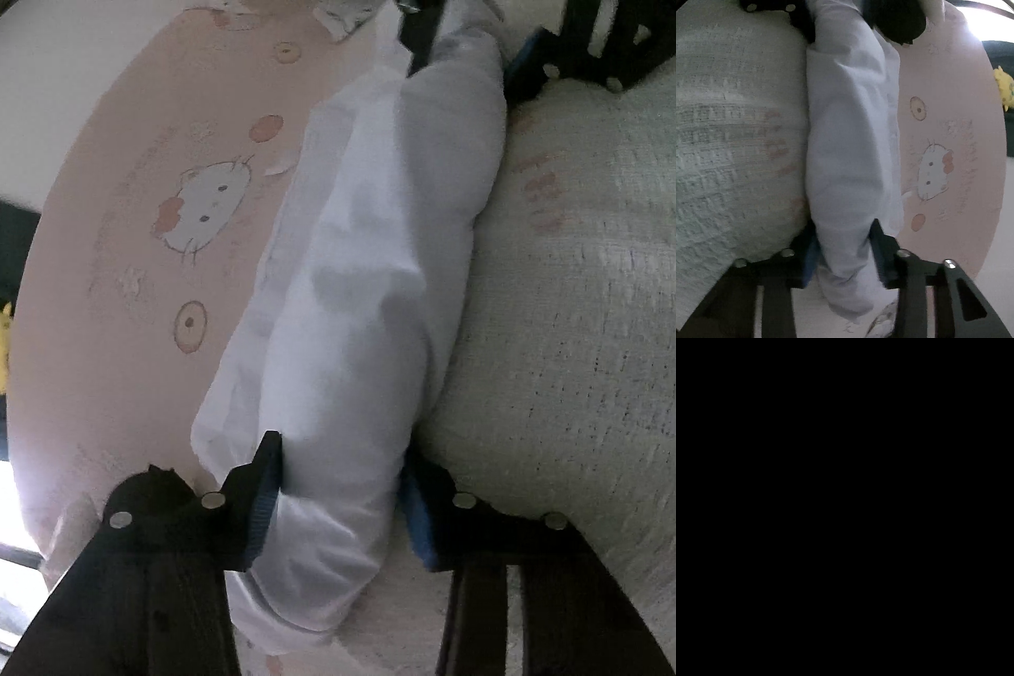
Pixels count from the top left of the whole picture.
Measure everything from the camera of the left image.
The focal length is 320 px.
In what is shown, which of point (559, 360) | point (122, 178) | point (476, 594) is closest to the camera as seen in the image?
point (476, 594)

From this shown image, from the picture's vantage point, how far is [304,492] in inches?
4.22

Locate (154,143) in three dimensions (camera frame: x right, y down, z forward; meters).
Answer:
(-0.318, -0.341, 0.416)

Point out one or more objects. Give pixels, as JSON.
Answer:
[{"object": "white garment", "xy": [370, 291]}]

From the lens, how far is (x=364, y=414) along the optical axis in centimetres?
10.5

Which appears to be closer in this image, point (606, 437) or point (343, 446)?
point (606, 437)

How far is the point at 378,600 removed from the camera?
0.381 ft

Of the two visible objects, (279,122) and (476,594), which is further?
(279,122)

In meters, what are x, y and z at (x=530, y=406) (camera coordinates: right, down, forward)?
(0.064, 0.022, 0.092)

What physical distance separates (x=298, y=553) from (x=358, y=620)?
68 millimetres

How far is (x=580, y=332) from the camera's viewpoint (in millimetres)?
82

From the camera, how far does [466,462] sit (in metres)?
0.106

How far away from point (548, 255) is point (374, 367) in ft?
0.250

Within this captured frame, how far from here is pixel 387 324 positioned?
10.4 centimetres

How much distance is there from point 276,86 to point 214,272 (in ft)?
1.180

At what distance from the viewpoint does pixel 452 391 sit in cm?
12.0

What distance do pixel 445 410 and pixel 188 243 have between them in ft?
1.483

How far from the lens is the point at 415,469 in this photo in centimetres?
9.6
